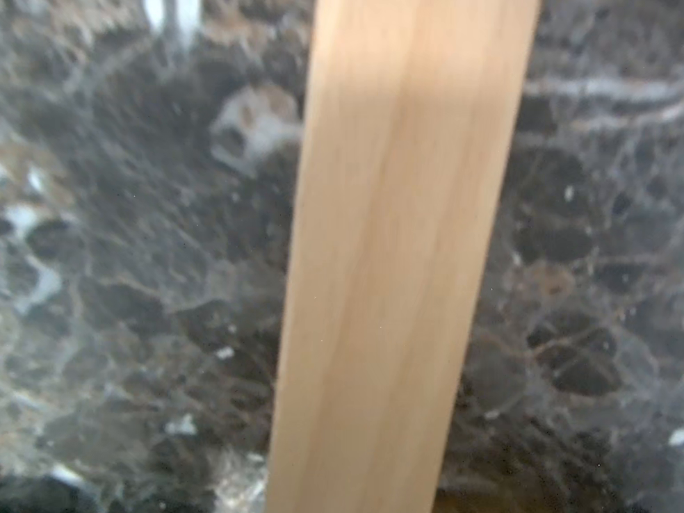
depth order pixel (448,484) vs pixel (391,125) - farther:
pixel (448,484)
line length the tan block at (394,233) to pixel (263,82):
1.3 inches
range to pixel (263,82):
3.2 inches
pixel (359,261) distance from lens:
2.8 inches
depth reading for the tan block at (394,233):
2.7 inches
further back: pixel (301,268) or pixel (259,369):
pixel (259,369)
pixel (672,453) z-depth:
3.4 inches
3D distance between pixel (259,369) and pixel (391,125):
2.1 inches
